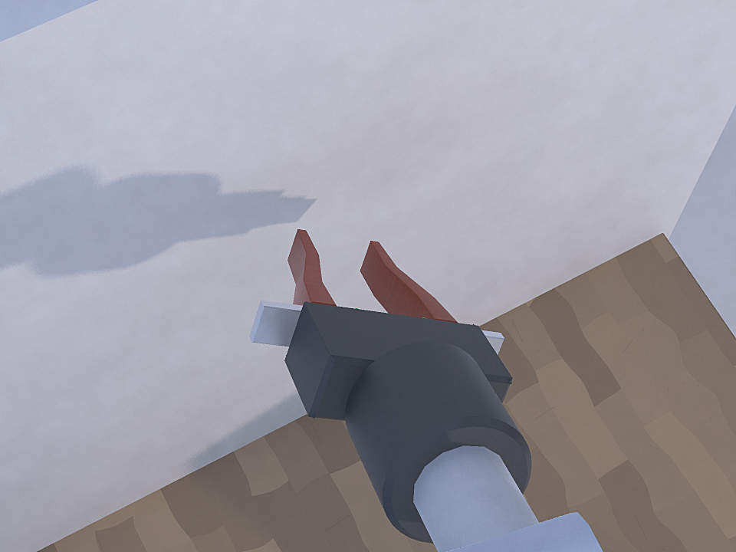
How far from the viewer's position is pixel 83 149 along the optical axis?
2.064ft

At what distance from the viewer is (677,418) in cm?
111.1

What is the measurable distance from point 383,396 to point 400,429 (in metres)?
0.023

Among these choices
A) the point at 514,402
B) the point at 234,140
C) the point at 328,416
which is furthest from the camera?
the point at 514,402

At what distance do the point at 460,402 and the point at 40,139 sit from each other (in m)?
0.201

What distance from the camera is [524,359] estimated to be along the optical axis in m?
1.126

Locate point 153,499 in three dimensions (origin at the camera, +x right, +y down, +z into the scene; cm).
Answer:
(-15.4, 16.1, 107.4)

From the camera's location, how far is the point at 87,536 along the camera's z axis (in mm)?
1062

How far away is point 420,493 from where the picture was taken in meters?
0.588

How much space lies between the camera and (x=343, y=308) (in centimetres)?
67.2

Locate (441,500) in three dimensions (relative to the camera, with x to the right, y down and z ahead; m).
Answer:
(0.028, 0.086, 0.574)

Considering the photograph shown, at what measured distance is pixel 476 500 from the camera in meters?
0.564

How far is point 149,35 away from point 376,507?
566 mm

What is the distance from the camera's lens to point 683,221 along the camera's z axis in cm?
191.3

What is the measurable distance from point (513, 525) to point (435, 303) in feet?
0.617

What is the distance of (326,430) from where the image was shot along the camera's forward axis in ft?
3.605

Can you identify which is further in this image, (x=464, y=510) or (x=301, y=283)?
(x=301, y=283)

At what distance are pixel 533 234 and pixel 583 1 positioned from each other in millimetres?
288

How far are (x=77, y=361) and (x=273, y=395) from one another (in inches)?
9.37

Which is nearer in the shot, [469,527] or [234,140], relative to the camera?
[469,527]

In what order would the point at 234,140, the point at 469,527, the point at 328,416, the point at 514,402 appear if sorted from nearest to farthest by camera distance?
the point at 469,527 < the point at 328,416 < the point at 234,140 < the point at 514,402

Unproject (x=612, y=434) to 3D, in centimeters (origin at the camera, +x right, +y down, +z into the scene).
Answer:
(18.1, 11.7, 110.4)
